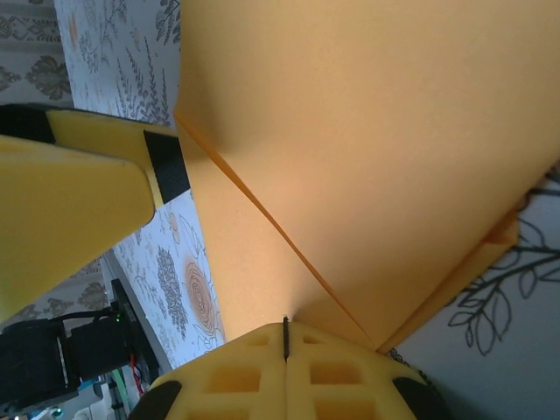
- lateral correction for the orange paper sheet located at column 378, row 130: right
